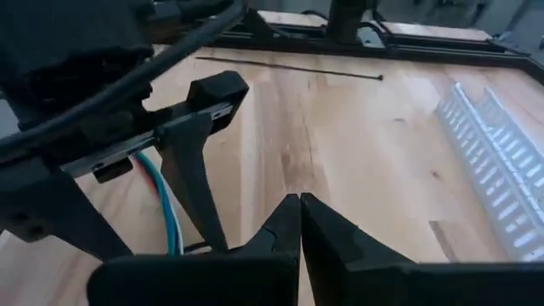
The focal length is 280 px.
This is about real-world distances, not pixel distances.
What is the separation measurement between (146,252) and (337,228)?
0.624 feet

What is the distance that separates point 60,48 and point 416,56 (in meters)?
0.538

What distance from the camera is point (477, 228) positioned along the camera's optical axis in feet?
0.863

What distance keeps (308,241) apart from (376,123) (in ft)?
1.009

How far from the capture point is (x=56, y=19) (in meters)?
0.101

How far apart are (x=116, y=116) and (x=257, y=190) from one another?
0.486 ft

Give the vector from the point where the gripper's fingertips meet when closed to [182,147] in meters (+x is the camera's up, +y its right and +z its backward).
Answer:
(0.022, -0.062, -0.047)

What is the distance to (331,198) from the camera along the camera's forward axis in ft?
0.883

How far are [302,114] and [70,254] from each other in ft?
0.900

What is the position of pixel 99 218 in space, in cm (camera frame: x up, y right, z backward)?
(-3.0, -8.3, -13.0)

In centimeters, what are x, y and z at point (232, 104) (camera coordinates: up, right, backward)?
(3.4, -2.8, -19.0)

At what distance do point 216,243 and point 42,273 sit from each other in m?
0.144

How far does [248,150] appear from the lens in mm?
302

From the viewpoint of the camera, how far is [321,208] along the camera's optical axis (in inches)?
3.52

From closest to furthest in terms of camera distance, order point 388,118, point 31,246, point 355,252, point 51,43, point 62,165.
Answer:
point 355,252 → point 51,43 → point 62,165 → point 31,246 → point 388,118

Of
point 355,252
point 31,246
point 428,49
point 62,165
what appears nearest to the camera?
point 355,252

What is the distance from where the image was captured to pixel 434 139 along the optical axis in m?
0.349

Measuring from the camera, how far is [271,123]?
337 mm

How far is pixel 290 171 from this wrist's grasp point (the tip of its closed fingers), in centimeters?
17.9

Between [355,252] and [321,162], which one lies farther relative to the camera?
[321,162]

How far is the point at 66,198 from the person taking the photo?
4.81 inches

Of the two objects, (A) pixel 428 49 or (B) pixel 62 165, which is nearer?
(B) pixel 62 165

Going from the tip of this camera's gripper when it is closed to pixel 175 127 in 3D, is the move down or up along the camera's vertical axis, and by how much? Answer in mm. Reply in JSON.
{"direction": "up", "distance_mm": 33}

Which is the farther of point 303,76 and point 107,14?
point 303,76

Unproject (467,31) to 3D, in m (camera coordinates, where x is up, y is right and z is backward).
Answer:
(0.285, 0.455, -0.636)

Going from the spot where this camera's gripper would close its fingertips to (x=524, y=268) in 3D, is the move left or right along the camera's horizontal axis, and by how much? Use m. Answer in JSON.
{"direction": "right", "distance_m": 0.022}

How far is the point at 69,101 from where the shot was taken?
0.127m
